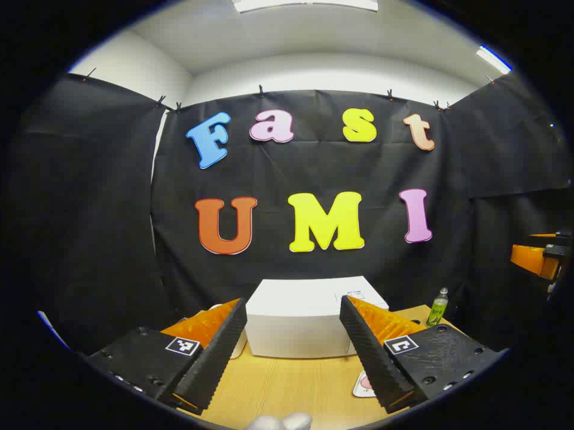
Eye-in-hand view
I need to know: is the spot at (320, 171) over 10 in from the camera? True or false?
True.
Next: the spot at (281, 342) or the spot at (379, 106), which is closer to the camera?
spot at (281, 342)
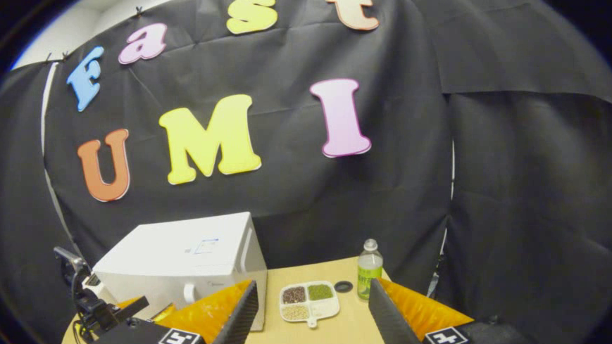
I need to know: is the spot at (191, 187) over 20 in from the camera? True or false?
True.
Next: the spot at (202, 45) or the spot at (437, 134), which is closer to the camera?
spot at (202, 45)
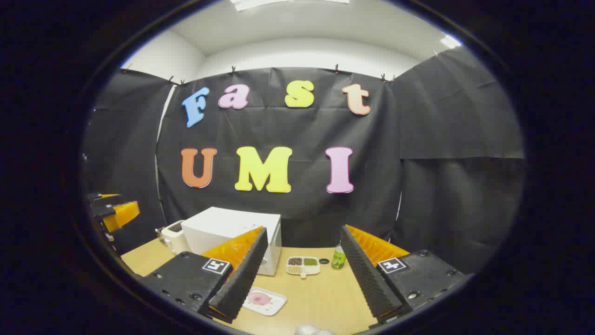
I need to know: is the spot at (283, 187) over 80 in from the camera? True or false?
False.
